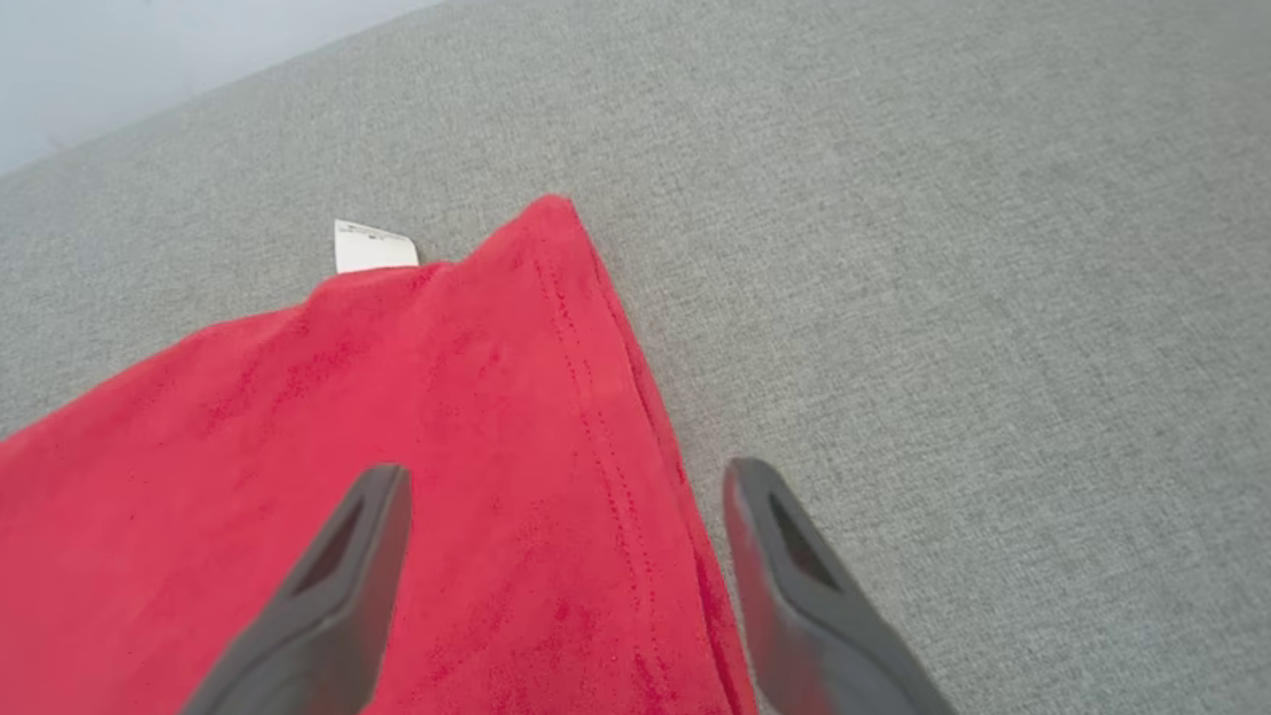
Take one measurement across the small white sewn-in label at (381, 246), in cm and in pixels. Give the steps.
True size ≈ 2.6 cm
Edge pixels: (335, 246), (414, 246)
Apparent size = 414 - 335 = 79 px
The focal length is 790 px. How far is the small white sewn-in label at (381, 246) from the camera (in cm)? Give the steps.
Distance = focal length × true size / apparent size = 790 × 2.6 / 79 = 26.0 cm
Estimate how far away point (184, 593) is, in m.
0.220
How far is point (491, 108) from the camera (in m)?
0.311
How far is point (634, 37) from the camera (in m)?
0.316
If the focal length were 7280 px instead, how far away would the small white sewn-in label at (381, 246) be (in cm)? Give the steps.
Distance = focal length × true size / apparent size = 7280 × 2.6 / 79 = 239.6 cm
